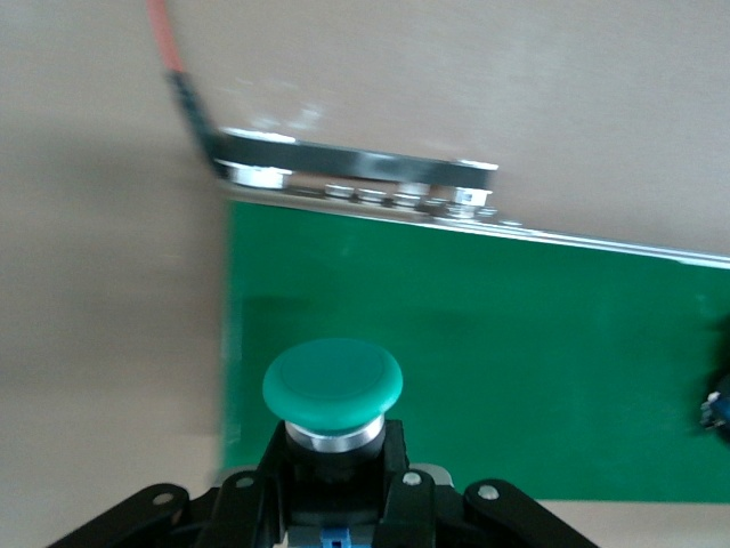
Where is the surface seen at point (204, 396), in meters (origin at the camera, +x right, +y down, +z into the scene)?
(-0.105, 0.075, 0.282)

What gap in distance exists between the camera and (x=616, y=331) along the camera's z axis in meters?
0.215

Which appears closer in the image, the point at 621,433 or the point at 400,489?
the point at 400,489

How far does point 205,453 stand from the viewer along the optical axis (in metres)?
0.298

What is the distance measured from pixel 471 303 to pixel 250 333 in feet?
0.330

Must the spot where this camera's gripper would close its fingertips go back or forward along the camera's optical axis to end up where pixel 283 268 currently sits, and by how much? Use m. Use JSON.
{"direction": "forward", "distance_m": 0.023}

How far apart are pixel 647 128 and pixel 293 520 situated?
275mm

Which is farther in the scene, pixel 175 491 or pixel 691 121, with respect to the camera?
pixel 691 121

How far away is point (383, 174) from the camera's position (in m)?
0.197

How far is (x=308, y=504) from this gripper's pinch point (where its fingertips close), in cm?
4.0

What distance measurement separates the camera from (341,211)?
18.3 centimetres

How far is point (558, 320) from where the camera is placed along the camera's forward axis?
21.0cm

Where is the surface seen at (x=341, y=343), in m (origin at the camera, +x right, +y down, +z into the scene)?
(-0.009, 0.021, 0.146)

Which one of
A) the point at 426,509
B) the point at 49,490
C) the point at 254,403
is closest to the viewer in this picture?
the point at 426,509

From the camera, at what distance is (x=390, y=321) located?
0.657 feet

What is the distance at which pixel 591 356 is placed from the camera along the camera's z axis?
218 millimetres

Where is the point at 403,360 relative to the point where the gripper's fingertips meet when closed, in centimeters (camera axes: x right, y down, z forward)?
(2.7, -2.4, 4.3)

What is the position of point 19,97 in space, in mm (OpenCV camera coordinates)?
(-168, -87, 212)

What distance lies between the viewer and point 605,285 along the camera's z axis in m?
0.207

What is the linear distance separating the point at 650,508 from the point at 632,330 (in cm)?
26.2

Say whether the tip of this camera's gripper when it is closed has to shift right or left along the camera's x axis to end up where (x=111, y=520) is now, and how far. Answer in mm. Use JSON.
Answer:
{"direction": "left", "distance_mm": 49}

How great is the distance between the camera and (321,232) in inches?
7.22

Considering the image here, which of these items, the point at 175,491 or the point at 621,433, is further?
the point at 621,433

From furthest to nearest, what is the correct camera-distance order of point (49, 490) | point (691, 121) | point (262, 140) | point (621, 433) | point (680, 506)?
1. point (680, 506)
2. point (49, 490)
3. point (691, 121)
4. point (621, 433)
5. point (262, 140)

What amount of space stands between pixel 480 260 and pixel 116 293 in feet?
0.664

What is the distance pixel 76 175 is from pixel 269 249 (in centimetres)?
12.5

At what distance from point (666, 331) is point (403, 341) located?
0.134 m
